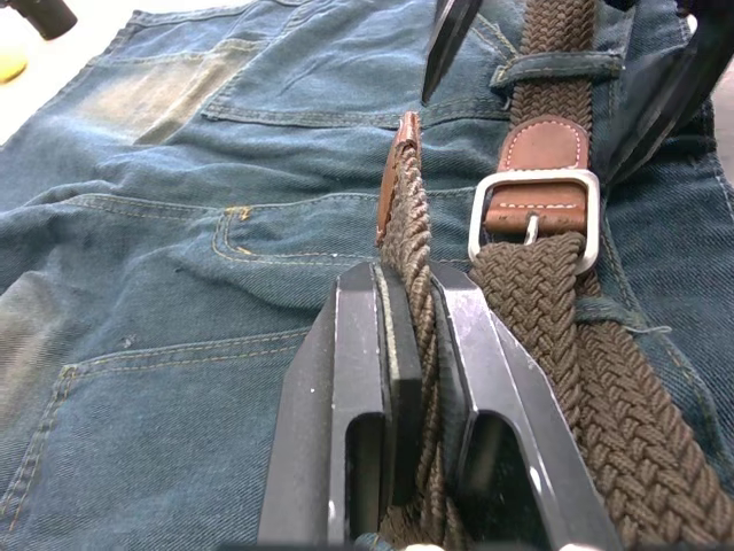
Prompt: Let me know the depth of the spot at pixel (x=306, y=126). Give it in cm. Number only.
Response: 28.5

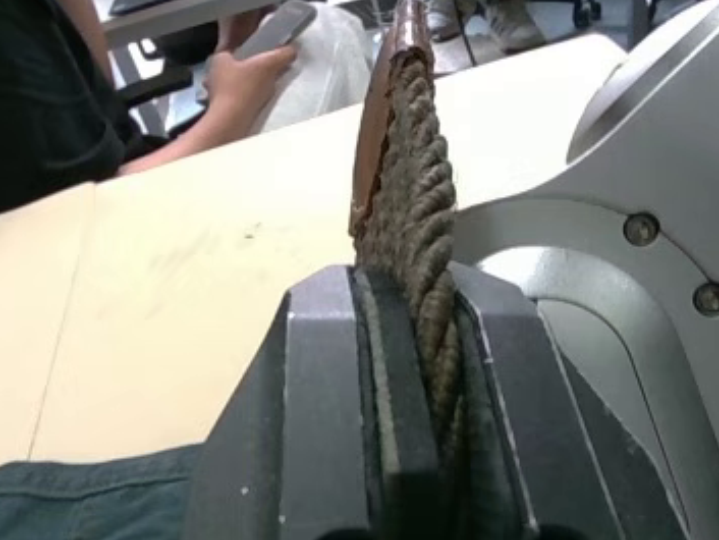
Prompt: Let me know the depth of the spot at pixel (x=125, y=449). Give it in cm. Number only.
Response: 40.2

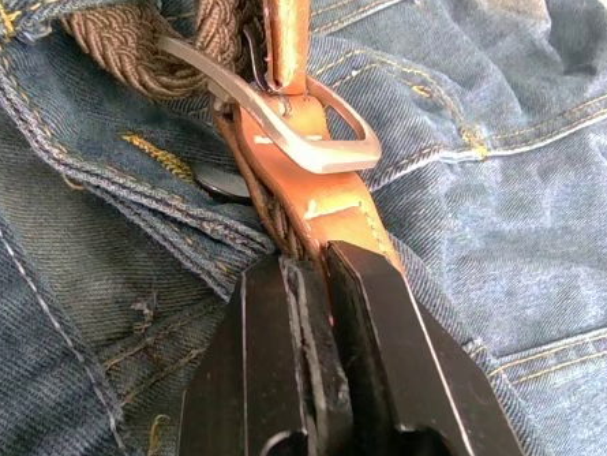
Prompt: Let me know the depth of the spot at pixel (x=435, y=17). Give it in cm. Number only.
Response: 22.7

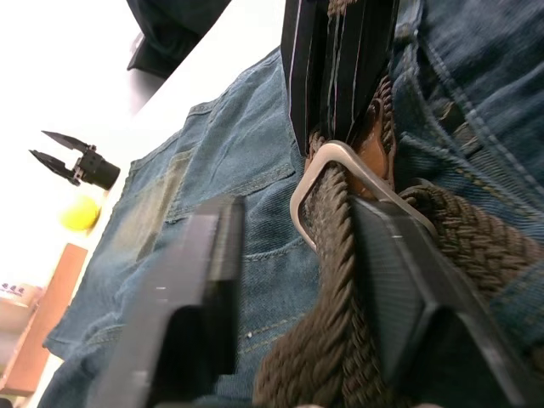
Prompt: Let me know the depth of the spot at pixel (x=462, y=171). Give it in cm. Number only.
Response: 11.8

